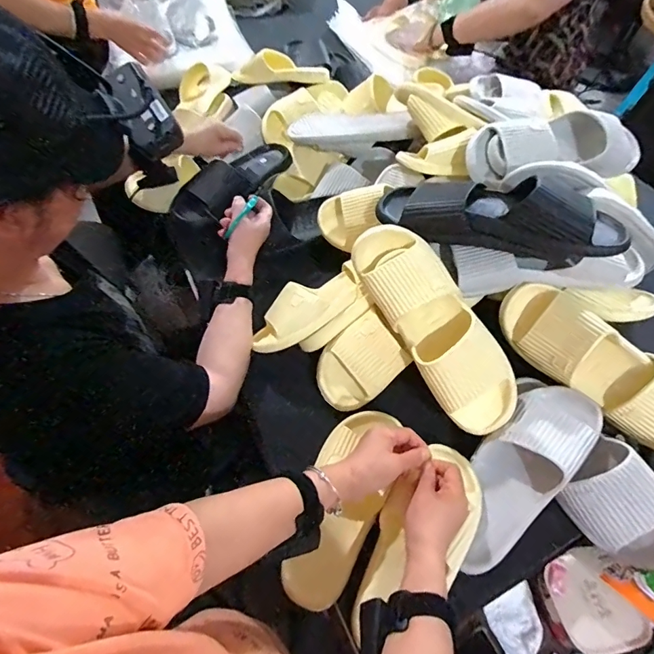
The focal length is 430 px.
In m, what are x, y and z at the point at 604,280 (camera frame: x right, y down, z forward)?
(0.392, -0.066, 0.604)

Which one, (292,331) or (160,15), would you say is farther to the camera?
(160,15)

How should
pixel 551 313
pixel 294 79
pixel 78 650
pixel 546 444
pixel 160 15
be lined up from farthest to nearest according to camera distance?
pixel 160 15 → pixel 294 79 → pixel 551 313 → pixel 546 444 → pixel 78 650

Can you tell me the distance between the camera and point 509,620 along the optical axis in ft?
1.960

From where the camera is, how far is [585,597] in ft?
1.846

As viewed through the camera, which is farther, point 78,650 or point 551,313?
point 551,313

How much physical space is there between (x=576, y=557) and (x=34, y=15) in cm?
134.6

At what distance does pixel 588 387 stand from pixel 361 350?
325mm

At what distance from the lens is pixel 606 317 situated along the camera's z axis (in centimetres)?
63.0

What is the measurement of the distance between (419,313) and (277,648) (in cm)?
41.8

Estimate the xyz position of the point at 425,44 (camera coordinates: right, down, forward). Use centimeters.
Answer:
(25.9, -74.7, 113.2)

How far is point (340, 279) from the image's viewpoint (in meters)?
0.699

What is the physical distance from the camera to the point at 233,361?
2.056 feet

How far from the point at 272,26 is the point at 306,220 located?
99.0cm

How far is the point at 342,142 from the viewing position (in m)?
0.838

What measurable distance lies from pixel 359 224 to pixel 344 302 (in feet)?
0.451

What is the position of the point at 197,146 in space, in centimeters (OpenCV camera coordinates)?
(-23.7, -33.0, 78.5)

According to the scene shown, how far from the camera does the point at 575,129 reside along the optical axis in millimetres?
699

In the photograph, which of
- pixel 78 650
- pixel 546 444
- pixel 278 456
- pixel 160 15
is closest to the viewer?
pixel 78 650

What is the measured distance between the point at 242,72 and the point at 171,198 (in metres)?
0.380

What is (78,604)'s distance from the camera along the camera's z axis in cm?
24.3

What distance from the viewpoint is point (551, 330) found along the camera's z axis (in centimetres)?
59.2

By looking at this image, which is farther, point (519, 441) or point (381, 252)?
point (381, 252)
